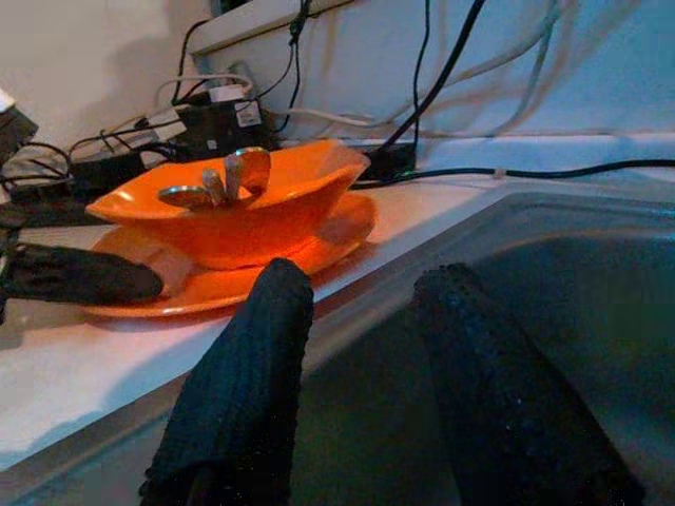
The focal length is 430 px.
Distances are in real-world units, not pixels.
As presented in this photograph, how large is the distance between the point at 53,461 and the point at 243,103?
0.538 meters

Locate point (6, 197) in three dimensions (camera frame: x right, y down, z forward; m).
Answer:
(-0.435, -0.066, 0.558)

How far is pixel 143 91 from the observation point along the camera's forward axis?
2.399ft

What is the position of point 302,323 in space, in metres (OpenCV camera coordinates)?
(-0.007, 0.015, 0.084)

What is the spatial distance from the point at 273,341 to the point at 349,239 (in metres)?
0.204

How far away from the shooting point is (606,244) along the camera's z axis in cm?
28.1

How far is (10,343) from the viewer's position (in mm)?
226

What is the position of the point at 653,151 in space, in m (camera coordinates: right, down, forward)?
(0.243, -0.074, 0.325)

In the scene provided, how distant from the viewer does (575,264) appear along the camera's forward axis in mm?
288

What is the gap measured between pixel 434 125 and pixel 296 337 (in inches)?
16.47

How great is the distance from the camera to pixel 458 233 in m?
0.284

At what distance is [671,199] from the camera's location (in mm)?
281

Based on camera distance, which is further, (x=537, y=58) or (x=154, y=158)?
(x=154, y=158)

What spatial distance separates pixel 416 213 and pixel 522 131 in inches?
5.79

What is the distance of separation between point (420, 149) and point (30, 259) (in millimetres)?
378

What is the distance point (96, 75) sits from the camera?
2.253 feet

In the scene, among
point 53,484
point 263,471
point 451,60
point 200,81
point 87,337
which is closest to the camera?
point 263,471

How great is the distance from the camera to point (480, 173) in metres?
0.411

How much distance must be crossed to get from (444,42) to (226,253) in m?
0.298

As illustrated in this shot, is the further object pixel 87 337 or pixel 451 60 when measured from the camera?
pixel 451 60

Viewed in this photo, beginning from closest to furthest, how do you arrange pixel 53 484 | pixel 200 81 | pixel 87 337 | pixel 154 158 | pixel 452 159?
pixel 53 484 < pixel 87 337 < pixel 452 159 < pixel 154 158 < pixel 200 81

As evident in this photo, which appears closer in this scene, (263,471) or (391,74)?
(263,471)

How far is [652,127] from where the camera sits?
0.326 metres
